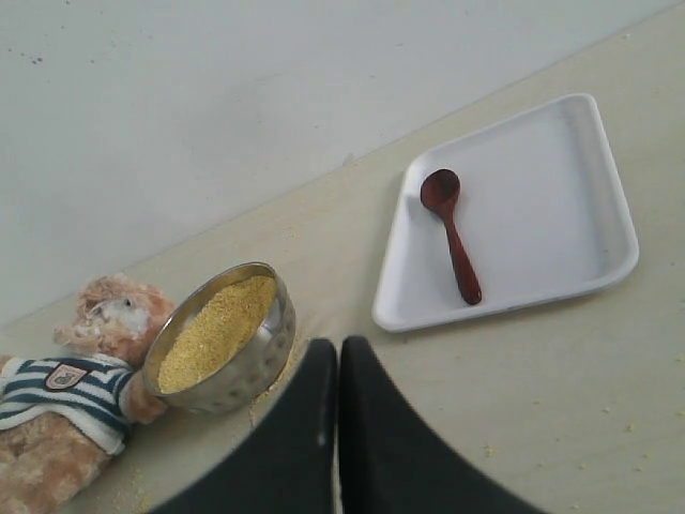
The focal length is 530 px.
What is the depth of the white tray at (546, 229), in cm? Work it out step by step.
Actual size ≈ 19.5 cm
Edges: (386, 249), (620, 182)
Size in pixels = √((620 − 386)² + (249 − 182)²) = 243 px
Depth = focal length × actual size / size in pixels = 530 × 19.5 / 243 = 42.5 cm
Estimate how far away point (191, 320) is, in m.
0.499
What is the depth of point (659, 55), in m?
0.507
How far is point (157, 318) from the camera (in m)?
0.543
